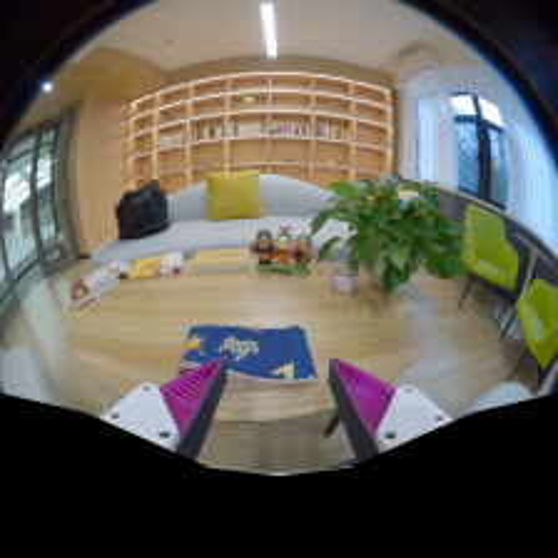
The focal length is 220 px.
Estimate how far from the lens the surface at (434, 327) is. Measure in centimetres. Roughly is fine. 46 centimetres.
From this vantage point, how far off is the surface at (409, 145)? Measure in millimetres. 2158 millimetres.
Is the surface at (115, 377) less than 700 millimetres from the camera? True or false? True.
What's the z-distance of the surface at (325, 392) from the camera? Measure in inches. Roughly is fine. 13 inches.
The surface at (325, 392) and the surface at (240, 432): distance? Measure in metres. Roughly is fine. 0.53 metres.
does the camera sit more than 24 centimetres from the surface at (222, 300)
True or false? True.
